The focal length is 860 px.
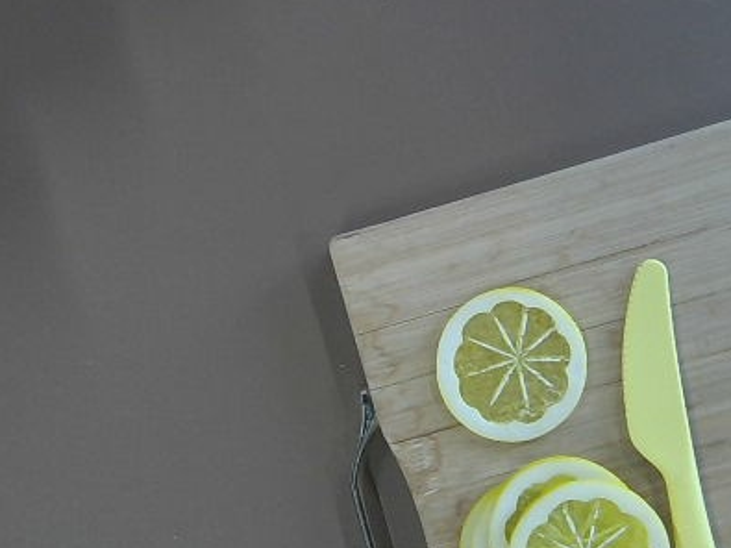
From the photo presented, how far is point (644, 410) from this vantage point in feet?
1.08

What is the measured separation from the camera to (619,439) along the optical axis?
33.2 cm

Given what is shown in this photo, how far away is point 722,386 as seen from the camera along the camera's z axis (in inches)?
13.08

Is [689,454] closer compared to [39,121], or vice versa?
[689,454]

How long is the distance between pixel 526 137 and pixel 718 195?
0.08 m

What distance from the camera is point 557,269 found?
1.107ft

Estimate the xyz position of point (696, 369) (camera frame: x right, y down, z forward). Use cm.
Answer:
(12.7, 3.7, 33.3)

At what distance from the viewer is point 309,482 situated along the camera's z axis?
0.35m

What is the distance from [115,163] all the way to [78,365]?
0.281ft

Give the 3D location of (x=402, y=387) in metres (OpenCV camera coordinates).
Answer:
(0.014, 0.044, 0.335)

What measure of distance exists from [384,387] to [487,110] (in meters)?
0.12

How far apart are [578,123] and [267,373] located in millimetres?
164

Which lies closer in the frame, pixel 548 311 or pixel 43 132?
pixel 548 311

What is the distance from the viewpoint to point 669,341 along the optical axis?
331mm

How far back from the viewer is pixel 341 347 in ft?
1.15

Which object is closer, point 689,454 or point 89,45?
point 689,454

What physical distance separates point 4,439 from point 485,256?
0.689 ft

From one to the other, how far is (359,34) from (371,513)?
0.649ft

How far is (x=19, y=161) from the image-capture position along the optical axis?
36.2 cm

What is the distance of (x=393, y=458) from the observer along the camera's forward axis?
13.65 inches

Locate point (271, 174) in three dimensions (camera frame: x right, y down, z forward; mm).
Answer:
(-39, -41, 358)
